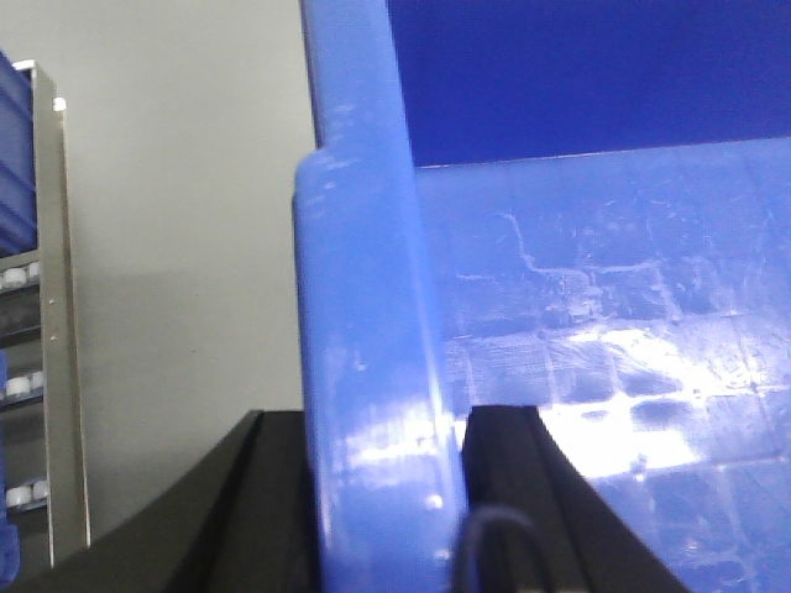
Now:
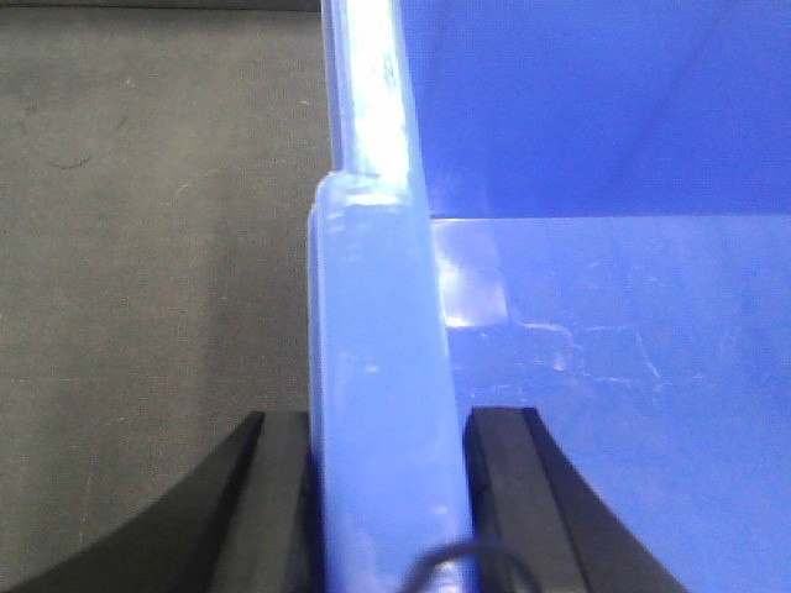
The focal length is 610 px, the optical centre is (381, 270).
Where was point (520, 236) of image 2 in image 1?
[535, 180]
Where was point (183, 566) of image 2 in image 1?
on the gripper
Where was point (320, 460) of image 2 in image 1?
on the gripper
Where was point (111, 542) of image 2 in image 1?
on the gripper
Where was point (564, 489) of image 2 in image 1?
on the gripper
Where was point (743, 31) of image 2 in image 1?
out of view
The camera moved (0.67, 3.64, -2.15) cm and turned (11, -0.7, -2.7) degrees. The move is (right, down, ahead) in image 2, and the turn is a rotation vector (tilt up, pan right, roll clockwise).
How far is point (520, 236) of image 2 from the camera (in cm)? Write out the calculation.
In image 1: (535, 180)
Lens distortion: small
Corrected for the turn = (535, 180) rotated by (-11, 0.7, 2.7) degrees = (543, 305)
Parallax in y = 305 - 236 = 69 px
Pixels from centre = 305 - 270 = 35 px
Depth = (focal length * move down - pixels from centre * move ahead) / parallax = (610 * 3.64 - 35 * (-2.15)) / 69 = (2220.4 - (-75.25)) / 69 = 2295.65 / 69 = 33.3 cm
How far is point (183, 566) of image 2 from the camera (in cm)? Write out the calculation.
In image 1: it moves with the camera, so can't triangulate
Estimated depth ~ 6.6 cm
